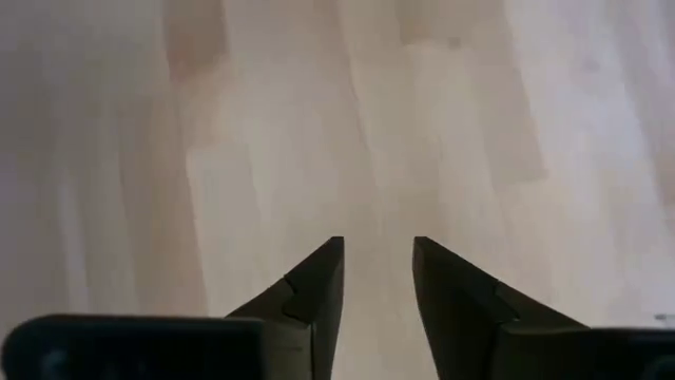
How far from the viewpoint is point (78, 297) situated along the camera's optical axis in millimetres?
241

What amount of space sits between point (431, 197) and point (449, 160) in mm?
34

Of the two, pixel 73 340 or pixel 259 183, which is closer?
pixel 73 340

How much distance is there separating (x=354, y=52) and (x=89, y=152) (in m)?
0.219

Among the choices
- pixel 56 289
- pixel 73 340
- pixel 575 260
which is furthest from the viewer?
pixel 575 260

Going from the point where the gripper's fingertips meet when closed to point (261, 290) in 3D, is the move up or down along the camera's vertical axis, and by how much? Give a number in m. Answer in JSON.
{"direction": "down", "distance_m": 0.053}

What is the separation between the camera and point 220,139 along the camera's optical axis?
0.862ft

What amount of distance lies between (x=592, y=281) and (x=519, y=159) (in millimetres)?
116

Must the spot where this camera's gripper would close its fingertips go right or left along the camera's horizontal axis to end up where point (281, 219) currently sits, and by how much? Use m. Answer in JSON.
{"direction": "left", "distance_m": 0.056}

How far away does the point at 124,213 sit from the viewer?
0.821 ft

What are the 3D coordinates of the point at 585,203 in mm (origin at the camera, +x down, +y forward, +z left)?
(8, 287, -208)

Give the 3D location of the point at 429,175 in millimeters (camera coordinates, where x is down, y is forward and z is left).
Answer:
(-14, 276, -72)

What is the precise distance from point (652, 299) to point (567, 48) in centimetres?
22.7

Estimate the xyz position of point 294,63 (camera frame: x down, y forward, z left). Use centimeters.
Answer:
(-10.4, 27.5, 3.7)

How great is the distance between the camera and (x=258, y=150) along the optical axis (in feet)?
0.868

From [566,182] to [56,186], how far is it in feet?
1.319

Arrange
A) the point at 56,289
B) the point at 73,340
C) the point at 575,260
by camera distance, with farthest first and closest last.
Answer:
the point at 575,260 > the point at 56,289 > the point at 73,340

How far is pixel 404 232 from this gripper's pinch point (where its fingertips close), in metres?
0.165

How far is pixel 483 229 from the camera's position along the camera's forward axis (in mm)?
276

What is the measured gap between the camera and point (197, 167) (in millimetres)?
259

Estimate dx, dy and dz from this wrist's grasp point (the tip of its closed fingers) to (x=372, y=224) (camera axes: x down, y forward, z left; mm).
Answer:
(5, 158, -15)

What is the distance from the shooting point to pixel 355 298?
0.851 ft

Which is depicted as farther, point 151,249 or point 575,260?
point 575,260

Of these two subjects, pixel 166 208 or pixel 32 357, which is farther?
pixel 166 208

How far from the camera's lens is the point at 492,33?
0.973 feet

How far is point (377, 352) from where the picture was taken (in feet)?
0.839

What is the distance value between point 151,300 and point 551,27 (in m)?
0.400
